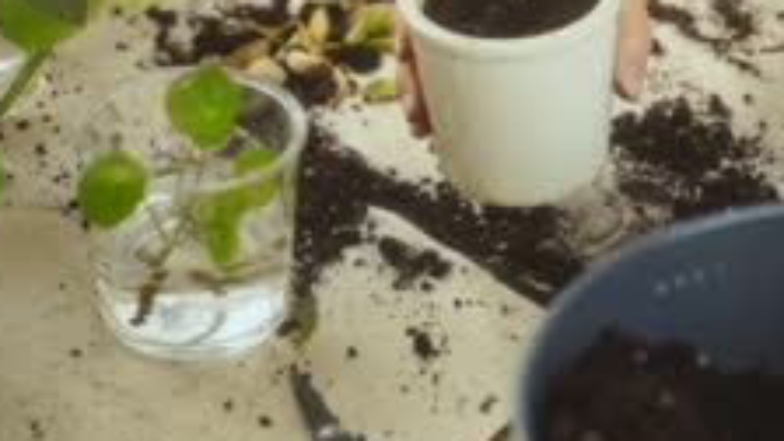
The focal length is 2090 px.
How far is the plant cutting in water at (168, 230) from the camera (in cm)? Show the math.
Edges: (182, 69), (182, 357)
Real size ~ 12.6 cm
Size in the image = 357 - 69 = 288 px
Distance from the camera = focal length * real size / size in the image = 2090 * 12.6 / 288 = 91.4 cm
